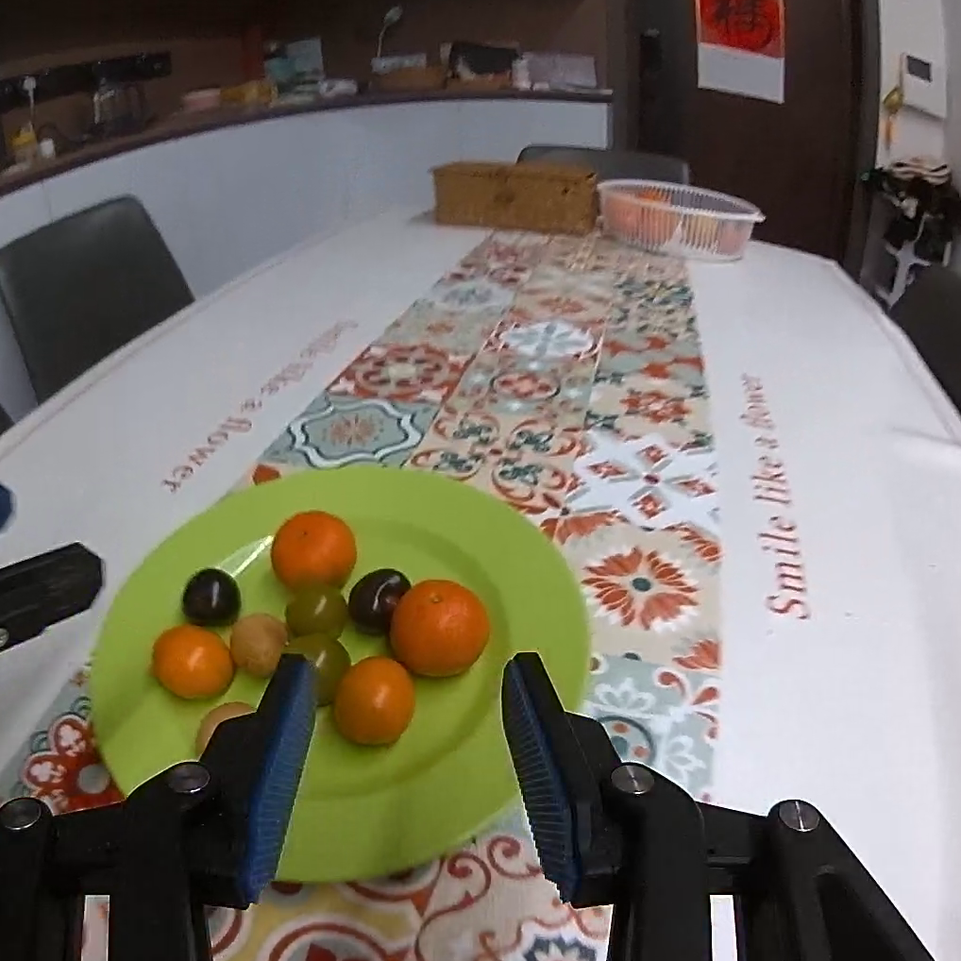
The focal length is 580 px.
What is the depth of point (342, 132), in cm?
166.1
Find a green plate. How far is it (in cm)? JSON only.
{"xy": [371, 809], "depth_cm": 18.5}
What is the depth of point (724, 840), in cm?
6.4
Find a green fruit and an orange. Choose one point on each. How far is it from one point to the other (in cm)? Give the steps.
Green fruit: at (318, 609), depth ≈ 24.2 cm
Orange: at (439, 626), depth ≈ 22.1 cm
Gap in the image plane ≈ 5.0 cm
Depth gap = 24.2 - 22.1 = 2.1 cm
Straight-line distance = sqrt(gap in the image plane^2 + depth gap^2) = sqrt(5.0^2 + 2.1^2) = 5.4 cm
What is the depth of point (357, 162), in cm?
172.8
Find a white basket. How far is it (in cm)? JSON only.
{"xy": [660, 216], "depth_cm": 70.0}
